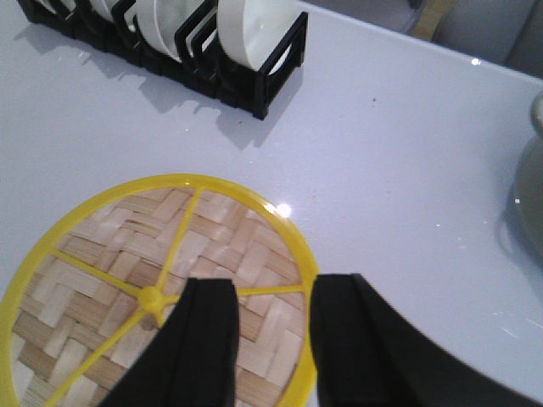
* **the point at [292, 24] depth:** 500 mm
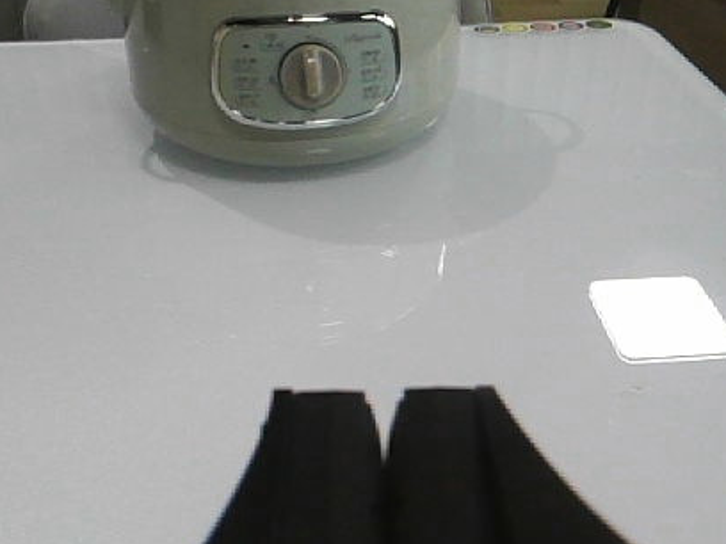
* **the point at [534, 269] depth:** 514 mm
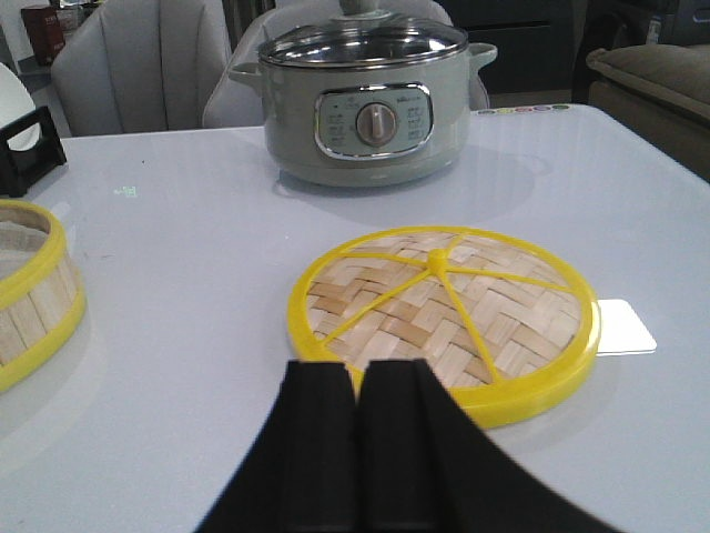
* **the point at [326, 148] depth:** 561 mm
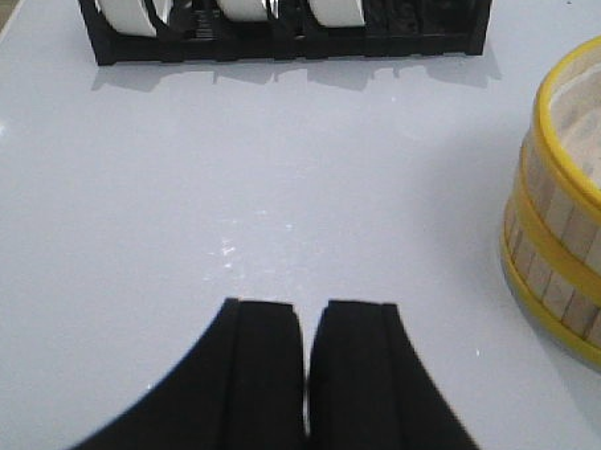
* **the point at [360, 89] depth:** 632 mm
